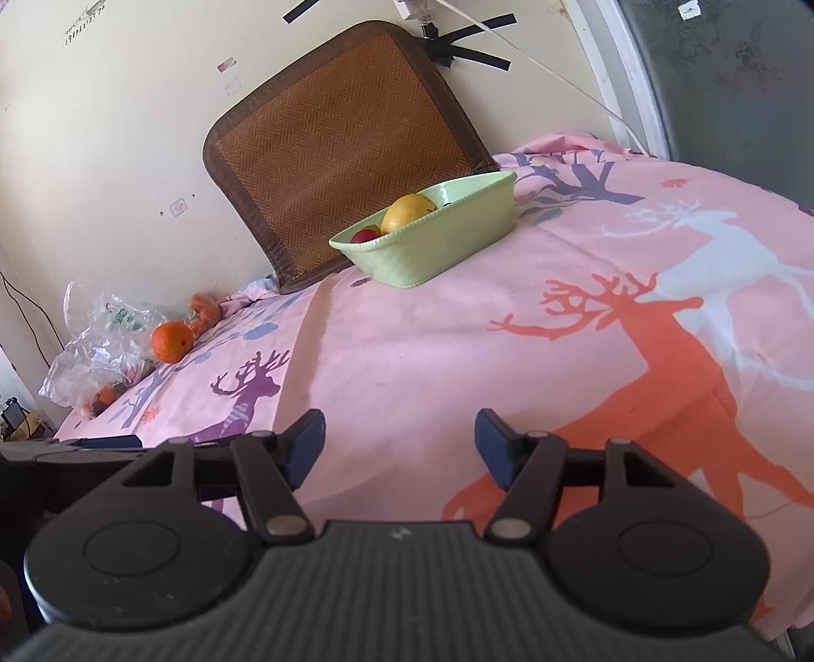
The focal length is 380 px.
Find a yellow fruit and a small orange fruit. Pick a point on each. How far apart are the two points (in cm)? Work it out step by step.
Yellow fruit: at (411, 208), depth ≈ 34.7 cm
Small orange fruit: at (173, 338), depth ≈ 47.9 cm
Gap across the image ≈ 35.8 cm
Depth gap = 47.9 − 34.7 = 13.2 cm
Distance = √(gap across the image² + depth gap²) = √(35.8² + 13.2²) = 38.2 cm
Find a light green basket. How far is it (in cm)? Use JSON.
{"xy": [473, 215], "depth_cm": 31.2}
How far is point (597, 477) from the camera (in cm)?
8.1
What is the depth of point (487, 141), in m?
0.536
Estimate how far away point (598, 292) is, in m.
0.202
